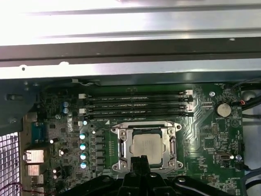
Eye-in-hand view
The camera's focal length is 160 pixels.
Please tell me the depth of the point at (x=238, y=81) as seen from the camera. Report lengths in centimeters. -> About 23.1 cm.
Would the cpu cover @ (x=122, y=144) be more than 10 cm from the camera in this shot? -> yes
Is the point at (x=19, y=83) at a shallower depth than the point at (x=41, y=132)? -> yes
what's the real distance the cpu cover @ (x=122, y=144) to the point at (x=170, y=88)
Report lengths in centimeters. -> The distance is about 10.6 cm.
